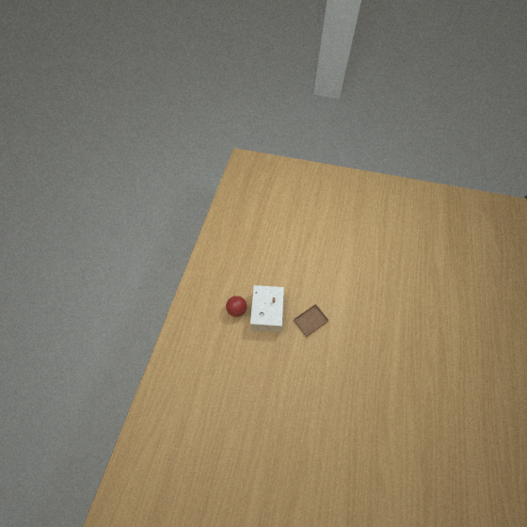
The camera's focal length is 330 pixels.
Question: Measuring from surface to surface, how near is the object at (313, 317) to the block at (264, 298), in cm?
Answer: 3.1

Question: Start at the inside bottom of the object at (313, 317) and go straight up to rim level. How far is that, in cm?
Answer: 0.9

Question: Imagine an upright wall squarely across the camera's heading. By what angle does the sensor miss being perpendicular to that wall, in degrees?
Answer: 28

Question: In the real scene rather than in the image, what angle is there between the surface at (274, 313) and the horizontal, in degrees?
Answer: 0

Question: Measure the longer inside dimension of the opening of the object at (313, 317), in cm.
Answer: 7.2

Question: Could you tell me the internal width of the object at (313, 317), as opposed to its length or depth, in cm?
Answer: 5.2

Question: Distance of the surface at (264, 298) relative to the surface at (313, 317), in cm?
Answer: 14.7

